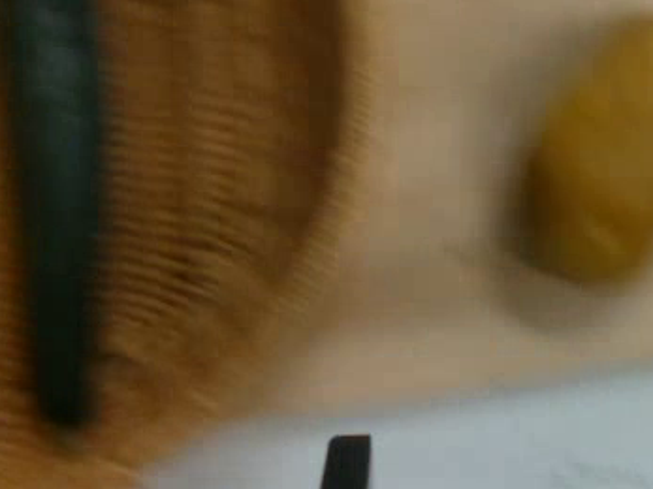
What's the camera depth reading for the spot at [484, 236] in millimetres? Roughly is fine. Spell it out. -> three hundred eighty-seven millimetres
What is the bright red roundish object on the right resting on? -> It's yellow, not red, and it's on a beige surface.
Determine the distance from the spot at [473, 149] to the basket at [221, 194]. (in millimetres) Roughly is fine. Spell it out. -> eighty-nine millimetres
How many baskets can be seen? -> There is one basket in view.
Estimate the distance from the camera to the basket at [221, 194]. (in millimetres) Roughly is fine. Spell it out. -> three hundred ninety-six millimetres
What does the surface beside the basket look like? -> It is a pale beige surface, with a whitish area along the bottom of the view.
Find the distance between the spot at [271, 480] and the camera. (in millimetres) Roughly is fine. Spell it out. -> three hundred seventy-eight millimetres
